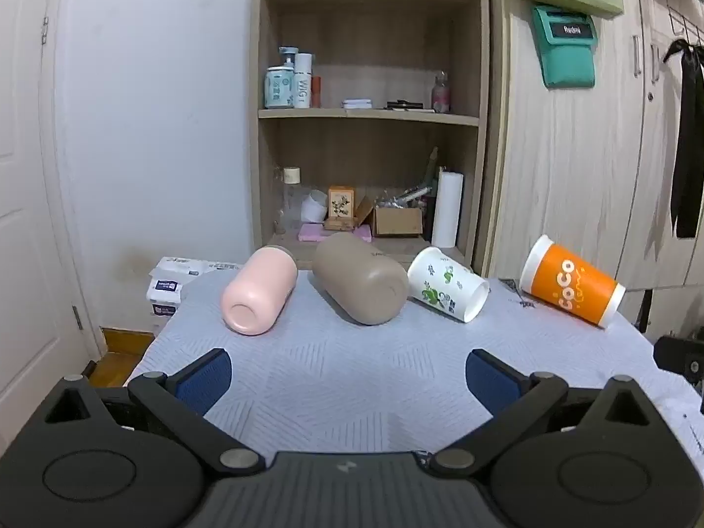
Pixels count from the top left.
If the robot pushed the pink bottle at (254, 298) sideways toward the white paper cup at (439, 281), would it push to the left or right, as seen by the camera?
right
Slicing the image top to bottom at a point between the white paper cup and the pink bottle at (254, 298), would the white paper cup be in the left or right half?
right
